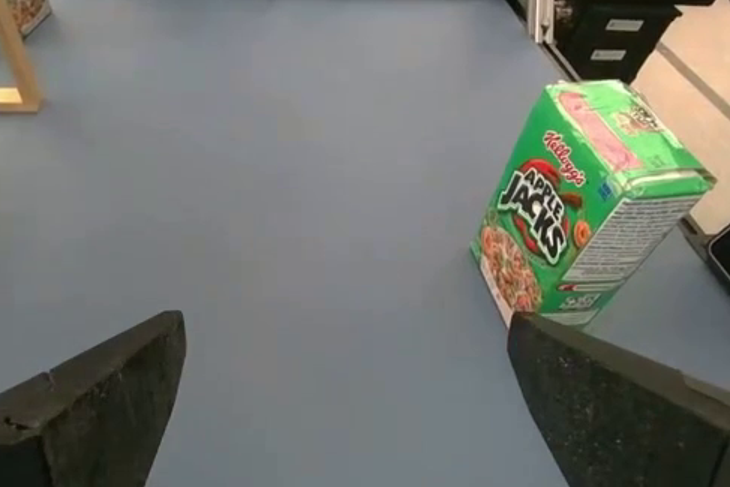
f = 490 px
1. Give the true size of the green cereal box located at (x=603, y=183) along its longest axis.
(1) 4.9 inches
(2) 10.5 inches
1
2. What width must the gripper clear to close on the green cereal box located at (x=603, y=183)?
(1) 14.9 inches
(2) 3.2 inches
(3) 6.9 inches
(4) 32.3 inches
2
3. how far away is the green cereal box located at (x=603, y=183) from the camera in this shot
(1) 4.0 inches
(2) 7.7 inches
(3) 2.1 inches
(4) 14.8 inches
2
